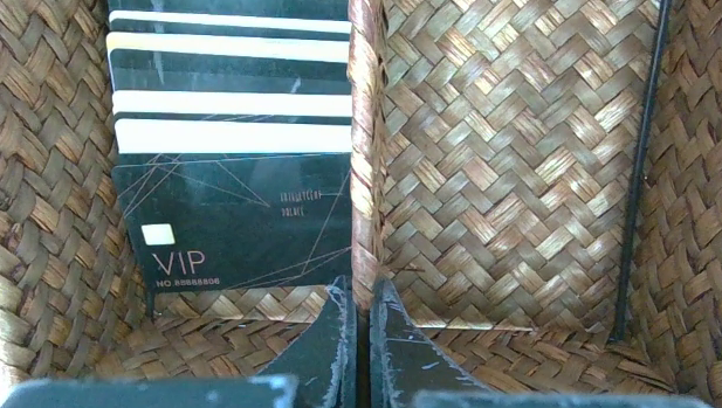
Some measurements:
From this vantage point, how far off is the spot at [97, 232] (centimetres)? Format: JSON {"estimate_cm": 18.8}
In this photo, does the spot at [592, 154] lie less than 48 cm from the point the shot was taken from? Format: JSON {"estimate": true}
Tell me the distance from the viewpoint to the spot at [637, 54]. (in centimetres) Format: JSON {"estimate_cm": 19.6}
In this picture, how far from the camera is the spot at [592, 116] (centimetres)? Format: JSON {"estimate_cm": 19.9}
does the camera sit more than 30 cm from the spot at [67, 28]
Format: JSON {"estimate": false}
